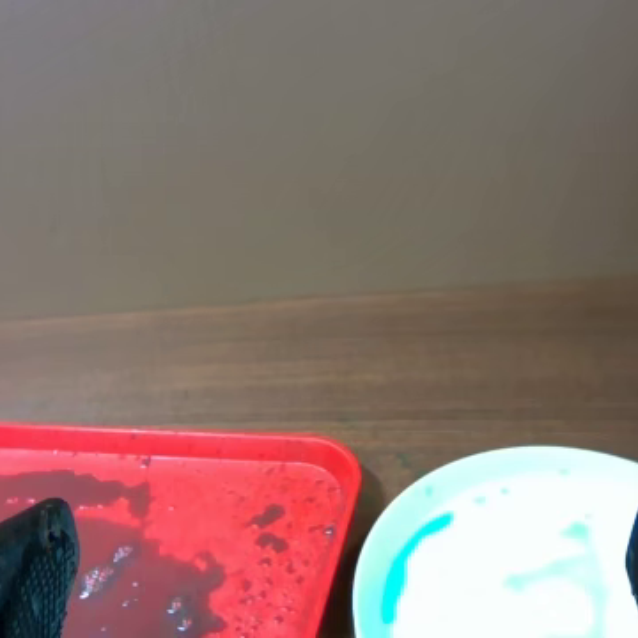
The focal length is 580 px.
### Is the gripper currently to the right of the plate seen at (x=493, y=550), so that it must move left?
Nope.

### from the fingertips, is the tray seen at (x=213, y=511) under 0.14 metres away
Nope.

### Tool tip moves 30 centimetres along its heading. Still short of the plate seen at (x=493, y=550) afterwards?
Nope.

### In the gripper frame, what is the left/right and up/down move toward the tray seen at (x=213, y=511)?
Left by 0.088 metres; down by 0.188 metres.

